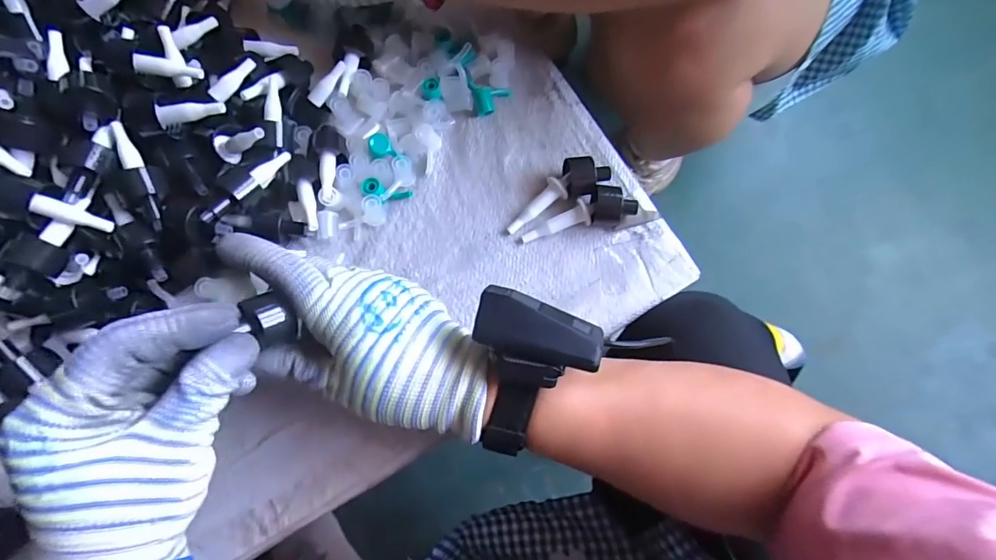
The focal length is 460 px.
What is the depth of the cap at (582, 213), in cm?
36.9
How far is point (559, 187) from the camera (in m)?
0.362
